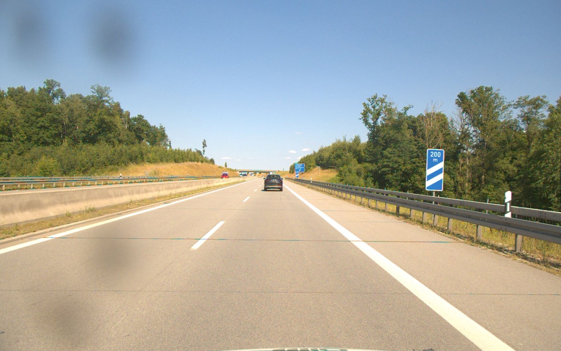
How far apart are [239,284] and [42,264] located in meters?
3.64

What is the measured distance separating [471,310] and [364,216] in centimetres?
1253

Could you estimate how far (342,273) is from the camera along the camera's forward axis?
294 inches

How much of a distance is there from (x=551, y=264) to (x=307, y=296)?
5057 mm

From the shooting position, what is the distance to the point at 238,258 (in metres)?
8.80

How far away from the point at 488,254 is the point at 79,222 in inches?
466

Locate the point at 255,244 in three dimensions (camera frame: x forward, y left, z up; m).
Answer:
(10.52, 0.66, -1.53)

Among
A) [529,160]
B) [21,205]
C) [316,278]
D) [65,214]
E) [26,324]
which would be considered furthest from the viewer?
[529,160]

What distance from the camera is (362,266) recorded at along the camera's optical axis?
8.15 meters

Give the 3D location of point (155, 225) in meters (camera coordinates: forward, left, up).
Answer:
(14.26, 3.92, -1.51)

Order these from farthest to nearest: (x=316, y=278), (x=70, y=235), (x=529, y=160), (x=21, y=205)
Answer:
(x=529, y=160) → (x=21, y=205) → (x=70, y=235) → (x=316, y=278)

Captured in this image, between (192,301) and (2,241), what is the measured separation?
7.07 meters

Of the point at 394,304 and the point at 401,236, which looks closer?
the point at 394,304

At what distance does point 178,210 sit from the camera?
19.9 m

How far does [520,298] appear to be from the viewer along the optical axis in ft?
19.8

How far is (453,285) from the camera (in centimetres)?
685

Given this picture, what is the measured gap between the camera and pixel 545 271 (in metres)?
7.83

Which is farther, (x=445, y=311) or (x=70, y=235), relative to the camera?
(x=70, y=235)

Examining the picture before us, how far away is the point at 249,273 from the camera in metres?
7.44

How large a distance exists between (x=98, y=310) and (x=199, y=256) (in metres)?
3.71

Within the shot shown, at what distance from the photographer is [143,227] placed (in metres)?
13.6

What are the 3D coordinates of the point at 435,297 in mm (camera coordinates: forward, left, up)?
(6056, -1935, -1522)

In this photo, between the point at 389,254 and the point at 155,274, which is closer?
the point at 155,274
